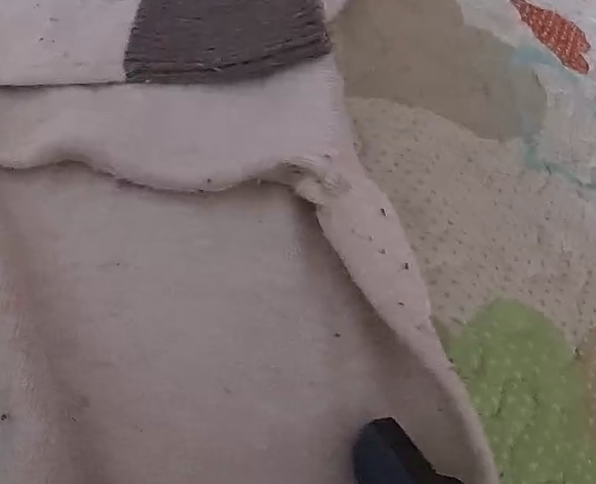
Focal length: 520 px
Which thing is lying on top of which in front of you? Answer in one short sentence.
A pale piece of clothing or cloth is lying on a colourful patterned cover.

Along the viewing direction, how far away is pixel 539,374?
Around 14 centimeters.

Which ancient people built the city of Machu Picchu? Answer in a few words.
The Inca

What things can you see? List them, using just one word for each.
cloth, cover, gripper

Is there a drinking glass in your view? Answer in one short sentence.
No, I can't see a drinking glass.

